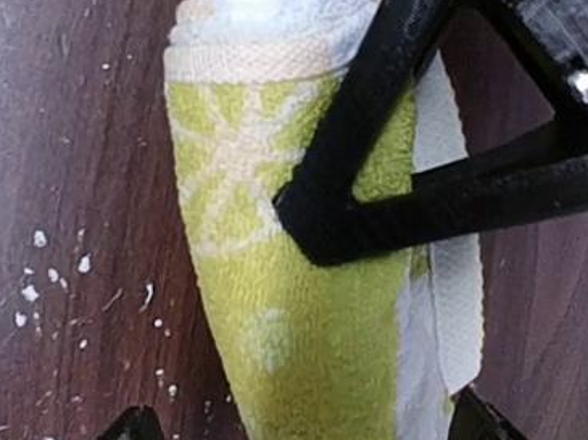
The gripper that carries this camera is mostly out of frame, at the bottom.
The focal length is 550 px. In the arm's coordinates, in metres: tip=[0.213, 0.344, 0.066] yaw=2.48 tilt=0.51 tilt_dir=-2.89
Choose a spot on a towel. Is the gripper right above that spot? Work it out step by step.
Towel: pixel (348, 356)
Spot straight below the gripper: (293, 411)
Gap right in the picture ≈ 0.011 m
Gap up in the picture ≈ 0.012 m
Picture right, in the arm's axes = (cos(yaw), sin(yaw)) = (cos(2.48), sin(2.48)) = (-0.789, 0.614)
Picture up, in the arm's axes = (-sin(yaw), cos(yaw)) = (-0.614, -0.789)
Move = gap right · picture right + gap up · picture up = 0.011 · (-0.789, 0.614) + 0.012 · (-0.614, -0.789) = (-0.016, -0.003) m
New position = tip + move = (0.213, 0.344) + (-0.016, -0.003) = (0.197, 0.341) m
Length of the move = √((-0.016)² + (-0.003)²) = 0.016 m
Lined up (within 0.02 m)? 0.016 < 0.02, so yes
